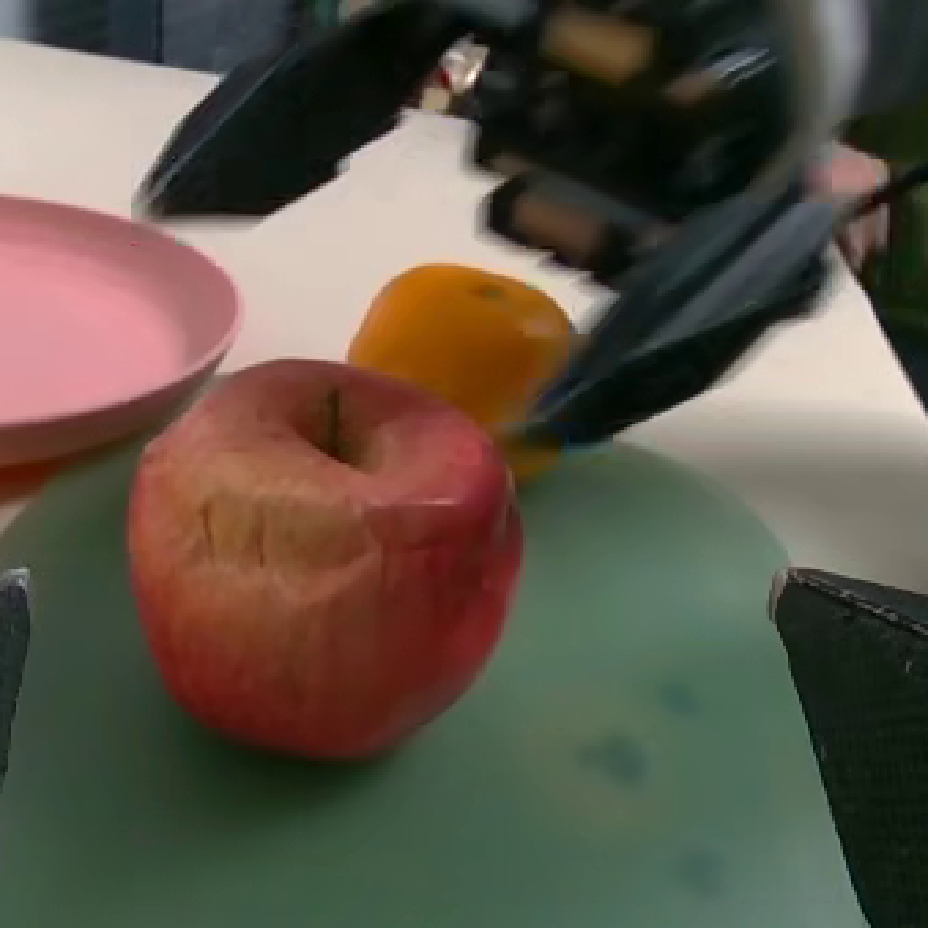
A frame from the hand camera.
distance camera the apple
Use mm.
182

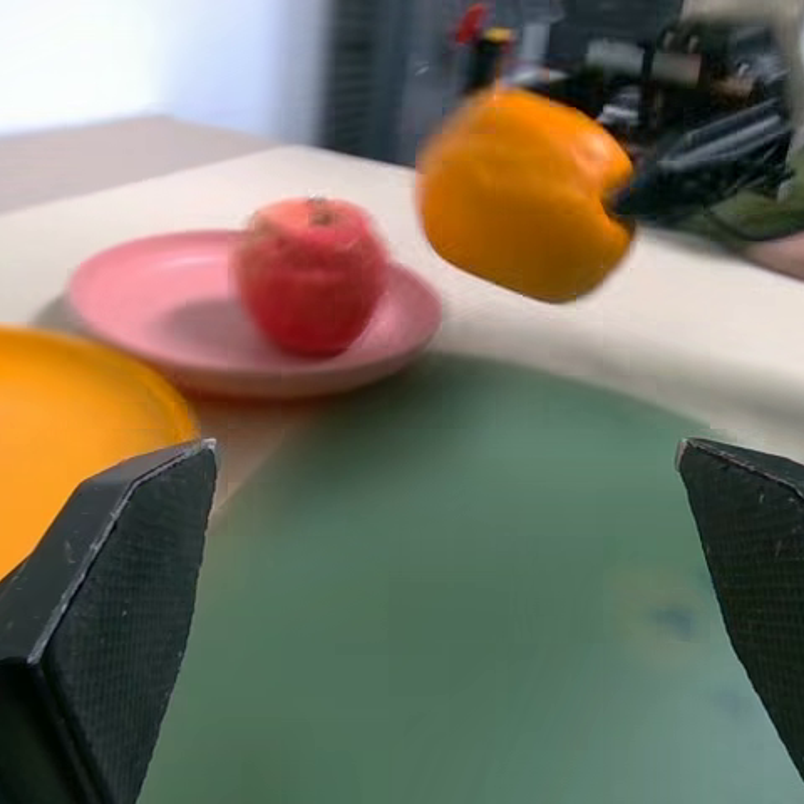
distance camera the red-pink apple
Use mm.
305

